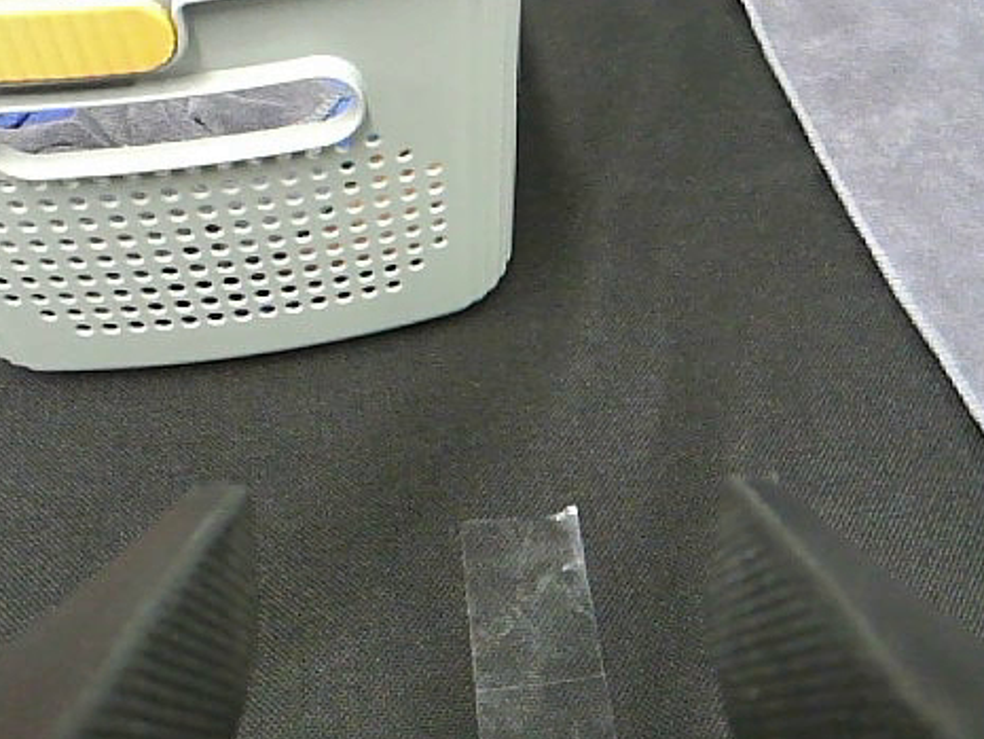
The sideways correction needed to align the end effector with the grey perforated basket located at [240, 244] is 83 mm to the left.
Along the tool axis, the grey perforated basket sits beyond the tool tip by 260 mm.
